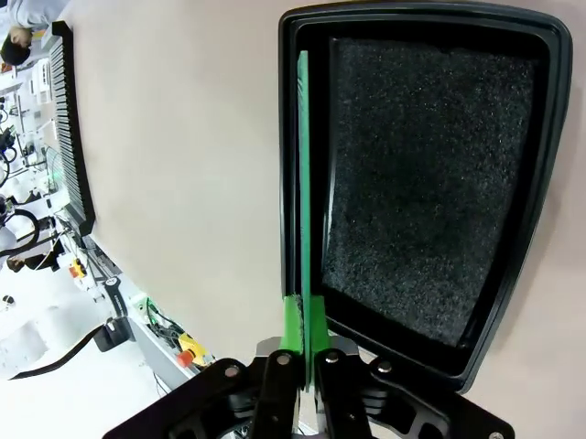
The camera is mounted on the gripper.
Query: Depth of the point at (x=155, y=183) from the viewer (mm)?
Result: 379 millimeters.
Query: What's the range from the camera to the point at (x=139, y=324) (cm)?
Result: 108.4 centimeters.
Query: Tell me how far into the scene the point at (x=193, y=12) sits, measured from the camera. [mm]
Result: 231 millimeters.
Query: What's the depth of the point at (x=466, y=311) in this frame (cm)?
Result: 15.6 centimeters.
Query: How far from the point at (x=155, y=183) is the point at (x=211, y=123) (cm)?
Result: 15.6 centimeters.
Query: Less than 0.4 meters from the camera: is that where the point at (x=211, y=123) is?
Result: Yes.
